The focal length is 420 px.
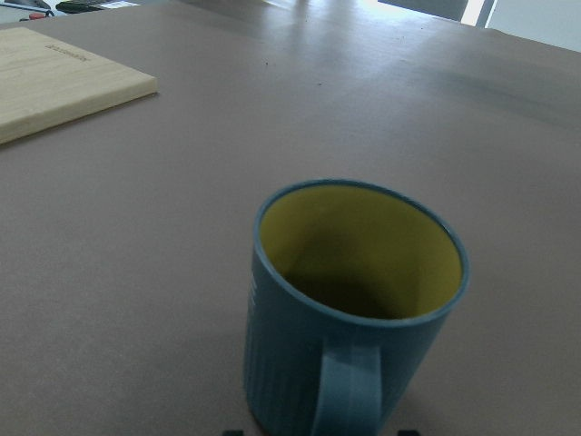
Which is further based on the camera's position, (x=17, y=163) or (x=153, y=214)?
(x=17, y=163)

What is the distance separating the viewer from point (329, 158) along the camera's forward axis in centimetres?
41.1

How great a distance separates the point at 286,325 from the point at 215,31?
27.17 inches

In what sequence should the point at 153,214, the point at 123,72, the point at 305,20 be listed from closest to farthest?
the point at 153,214 → the point at 123,72 → the point at 305,20

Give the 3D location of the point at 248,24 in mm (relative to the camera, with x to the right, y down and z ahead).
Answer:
(-80, -367, 789)

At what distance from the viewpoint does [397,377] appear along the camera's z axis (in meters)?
0.149

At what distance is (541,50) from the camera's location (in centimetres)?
98.9

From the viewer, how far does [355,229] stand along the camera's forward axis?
201 millimetres

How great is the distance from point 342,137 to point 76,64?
0.308m

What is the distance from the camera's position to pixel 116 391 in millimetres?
198

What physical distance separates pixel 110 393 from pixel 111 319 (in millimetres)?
45

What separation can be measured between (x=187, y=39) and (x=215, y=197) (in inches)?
16.93

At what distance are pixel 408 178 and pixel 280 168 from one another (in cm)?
12.3

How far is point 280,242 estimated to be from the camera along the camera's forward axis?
0.629 feet

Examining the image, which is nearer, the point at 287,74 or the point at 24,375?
the point at 24,375

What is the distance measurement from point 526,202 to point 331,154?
189 millimetres

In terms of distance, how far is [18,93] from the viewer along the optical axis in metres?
0.394

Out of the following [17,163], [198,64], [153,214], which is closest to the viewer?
[153,214]

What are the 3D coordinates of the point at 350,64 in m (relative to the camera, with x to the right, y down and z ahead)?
(0.096, -0.251, 0.678)

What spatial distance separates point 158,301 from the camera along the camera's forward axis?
0.798 ft

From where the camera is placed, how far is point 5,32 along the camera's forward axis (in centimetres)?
52.7

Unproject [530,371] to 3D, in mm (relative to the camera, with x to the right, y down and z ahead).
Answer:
(137, 86, 240)

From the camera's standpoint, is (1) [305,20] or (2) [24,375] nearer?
(2) [24,375]
